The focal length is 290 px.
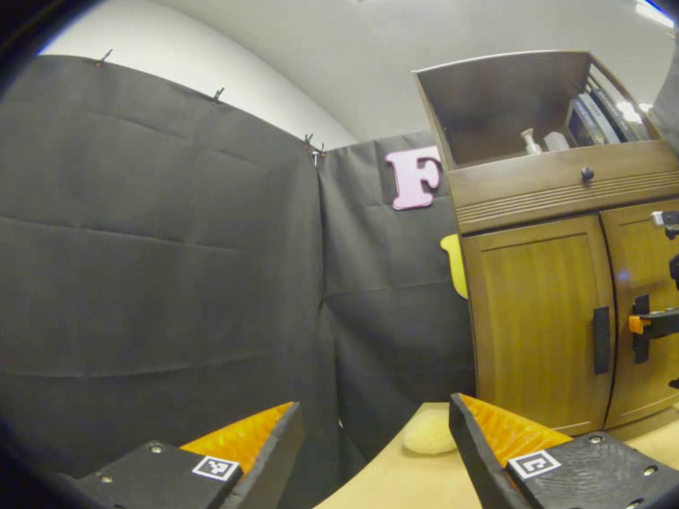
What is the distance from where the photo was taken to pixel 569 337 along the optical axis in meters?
0.321

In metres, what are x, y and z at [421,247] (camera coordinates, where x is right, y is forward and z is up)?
(0.298, 1.007, 0.030)

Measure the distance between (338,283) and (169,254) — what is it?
64.6 centimetres

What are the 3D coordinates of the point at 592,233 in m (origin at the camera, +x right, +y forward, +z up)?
(0.392, 0.317, 0.042)

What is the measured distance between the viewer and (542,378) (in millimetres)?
335

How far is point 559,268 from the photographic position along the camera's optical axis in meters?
0.345

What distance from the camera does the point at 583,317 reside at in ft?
1.024

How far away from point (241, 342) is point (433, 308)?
0.654 metres

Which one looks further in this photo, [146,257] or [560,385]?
[146,257]

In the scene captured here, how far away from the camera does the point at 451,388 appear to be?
0.869 m

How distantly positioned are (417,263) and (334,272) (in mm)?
335

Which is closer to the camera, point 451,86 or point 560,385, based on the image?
point 560,385

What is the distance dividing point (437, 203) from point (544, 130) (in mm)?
515

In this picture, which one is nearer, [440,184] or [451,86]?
[451,86]

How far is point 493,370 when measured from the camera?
1.254ft

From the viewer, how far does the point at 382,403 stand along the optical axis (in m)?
0.975

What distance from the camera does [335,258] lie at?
1.149 m
